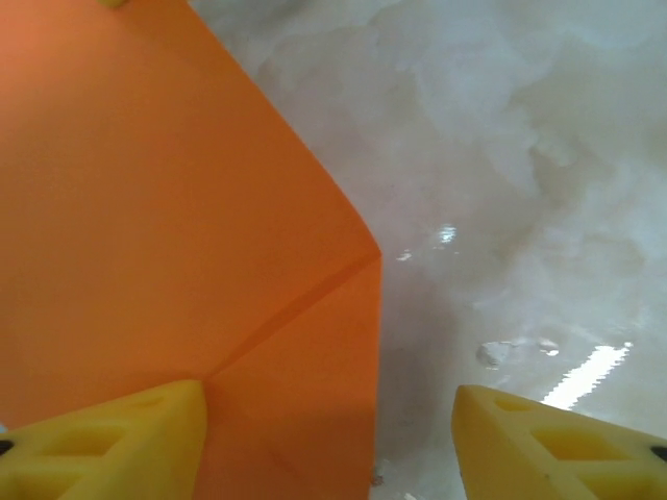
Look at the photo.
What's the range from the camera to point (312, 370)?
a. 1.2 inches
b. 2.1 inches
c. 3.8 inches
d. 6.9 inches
c

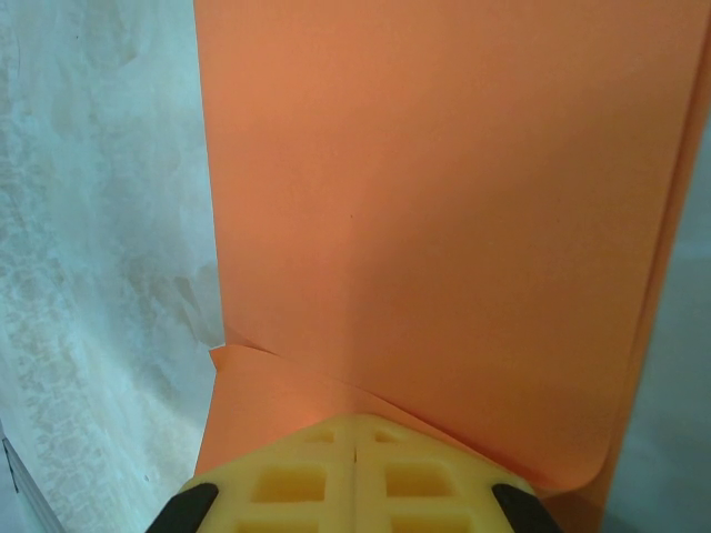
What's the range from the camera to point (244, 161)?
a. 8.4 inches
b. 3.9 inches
b

